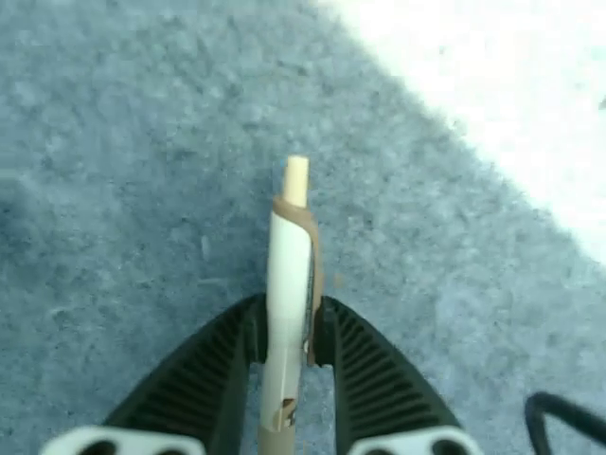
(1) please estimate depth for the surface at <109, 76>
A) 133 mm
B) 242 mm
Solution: A
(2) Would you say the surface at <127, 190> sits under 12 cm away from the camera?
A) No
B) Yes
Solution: A
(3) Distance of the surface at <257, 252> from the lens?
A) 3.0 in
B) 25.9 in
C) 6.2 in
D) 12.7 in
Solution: C
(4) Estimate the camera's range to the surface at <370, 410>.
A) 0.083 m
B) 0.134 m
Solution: A
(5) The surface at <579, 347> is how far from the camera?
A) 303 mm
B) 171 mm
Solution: B
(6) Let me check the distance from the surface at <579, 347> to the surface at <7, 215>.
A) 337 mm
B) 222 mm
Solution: B
